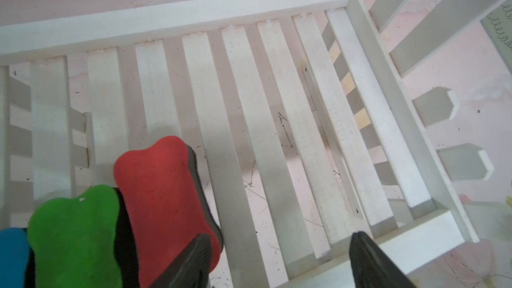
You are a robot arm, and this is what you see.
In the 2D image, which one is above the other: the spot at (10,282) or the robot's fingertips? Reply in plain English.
In the 2D image, the robot's fingertips are above the spot at (10,282).
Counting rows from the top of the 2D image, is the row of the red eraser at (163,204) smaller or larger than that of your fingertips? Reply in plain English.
The row number is smaller for the red eraser at (163,204).
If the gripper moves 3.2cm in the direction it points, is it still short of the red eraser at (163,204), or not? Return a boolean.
False
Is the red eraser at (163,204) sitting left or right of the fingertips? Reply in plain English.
Compared with the jaws, the red eraser at (163,204) is off to the left.
